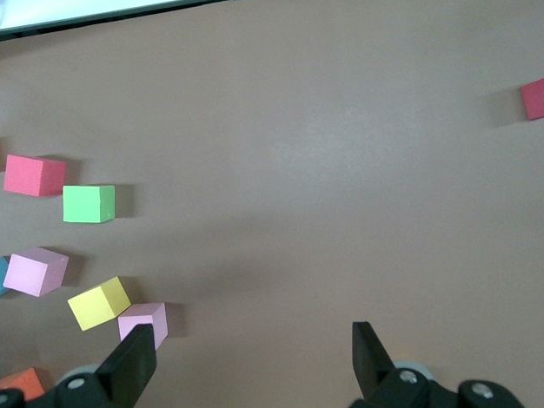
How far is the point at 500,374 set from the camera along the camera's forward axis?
61.0 cm

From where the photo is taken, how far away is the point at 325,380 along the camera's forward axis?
621mm

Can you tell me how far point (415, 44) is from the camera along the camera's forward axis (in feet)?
1.89

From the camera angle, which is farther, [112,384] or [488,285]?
[488,285]

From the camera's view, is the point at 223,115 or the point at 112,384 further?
the point at 223,115

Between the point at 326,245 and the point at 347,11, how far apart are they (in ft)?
1.34

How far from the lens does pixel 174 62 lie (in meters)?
0.59

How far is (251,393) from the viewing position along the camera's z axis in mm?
627

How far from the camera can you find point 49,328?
631 millimetres

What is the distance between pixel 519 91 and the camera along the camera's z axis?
0.57 m

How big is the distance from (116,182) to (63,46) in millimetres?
255

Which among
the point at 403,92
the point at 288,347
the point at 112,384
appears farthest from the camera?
the point at 288,347

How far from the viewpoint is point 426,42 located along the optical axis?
574 mm

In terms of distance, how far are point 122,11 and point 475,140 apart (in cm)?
65.6

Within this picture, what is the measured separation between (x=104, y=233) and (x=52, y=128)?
21.0cm

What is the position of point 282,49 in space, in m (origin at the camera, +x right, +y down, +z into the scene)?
(0.019, -0.268, 0.584)

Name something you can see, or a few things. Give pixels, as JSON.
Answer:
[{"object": "pink block", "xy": [144, 320]}]

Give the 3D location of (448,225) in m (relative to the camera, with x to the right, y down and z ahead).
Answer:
(0.316, 0.038, 0.594)
